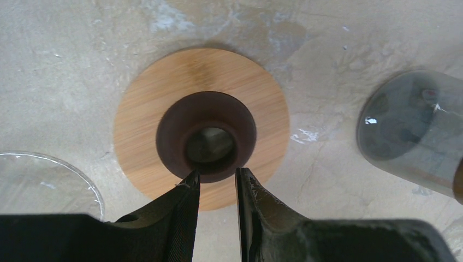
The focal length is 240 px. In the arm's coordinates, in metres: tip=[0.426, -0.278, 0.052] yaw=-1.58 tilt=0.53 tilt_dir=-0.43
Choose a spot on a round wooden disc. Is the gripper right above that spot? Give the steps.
Round wooden disc: pixel (196, 70)
Where the gripper would land: (216, 155)
Error right in the image ≈ -0.012 m
Error up in the image ≈ 0.062 m
Image right, in the arm's axes = (cos(yaw), sin(yaw)) = (cos(-1.58), sin(-1.58)) = (-0.009, -1.000)
Image up, in the arm's axes = (-sin(yaw), cos(yaw)) = (1.000, -0.009)
Move = error right × image right + error up × image up = -0.012 × (-0.009, -1.000) + 0.062 × (1.000, -0.009) = (0.062, 0.011) m
Target = tip + move = (0.426, -0.278) + (0.062, 0.011) = (0.488, -0.267) m
Length of the move = √(0.062² + 0.011²) = 0.063 m
Lined up (within 0.02 m)? 0.063 ≥ 0.02, so no
